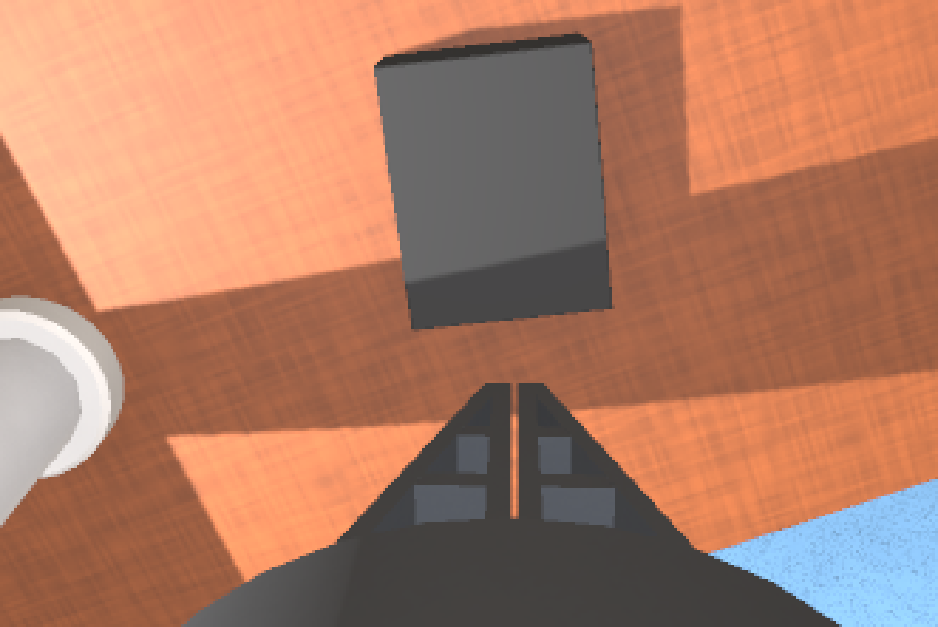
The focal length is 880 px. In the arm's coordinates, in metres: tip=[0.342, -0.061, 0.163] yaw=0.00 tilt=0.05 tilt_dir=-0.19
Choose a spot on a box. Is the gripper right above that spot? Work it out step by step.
Box: pixel (497, 180)
Spot straight below the gripper: (490, 151)
Gap right in the image ≈ 0.003 m
Gap up in the image ≈ -0.012 m
Image right, in the arm's axes = (cos(yaw), sin(yaw)) = (cos(0.00), sin(0.00)) = (1.000, 0.000)
Image up, in the arm's axes = (-sin(yaw), cos(yaw)) = (0.000, 1.000)
Move = gap right × image right + gap up × image up = 0.003 × (1.000, 0.000) + (-0.012) × (0.000, 1.000) = (0.003, -0.012) m
Target = tip + move = (0.342, -0.061) + (0.003, -0.012) = (0.345, -0.073) m
Distance to move = √(0.003² + (-0.012)²) = 0.012 m
Lined up (within 0.02 m)? 0.012 < 0.02, so yes
